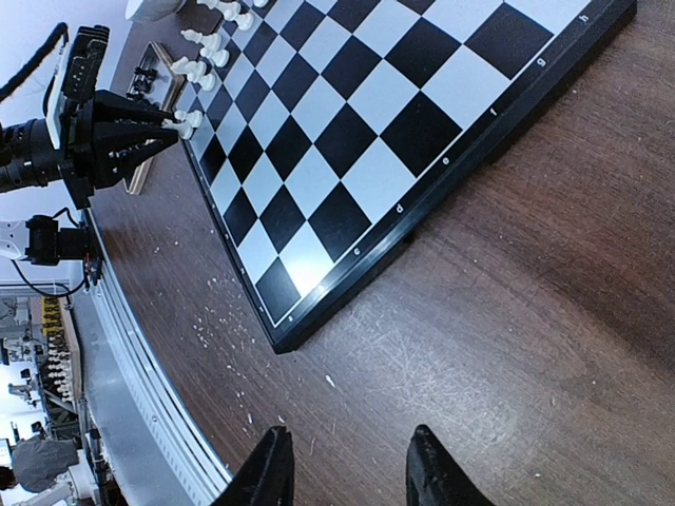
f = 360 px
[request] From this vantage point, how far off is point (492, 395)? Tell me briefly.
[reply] It's roughly 15.3 cm from the lens.
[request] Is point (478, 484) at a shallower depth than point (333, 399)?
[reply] Yes.
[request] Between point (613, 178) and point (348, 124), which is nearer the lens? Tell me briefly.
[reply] Point (613, 178) is the nearer one.
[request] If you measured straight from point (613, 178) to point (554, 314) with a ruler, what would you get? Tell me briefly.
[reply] My estimate is 6.5 cm.
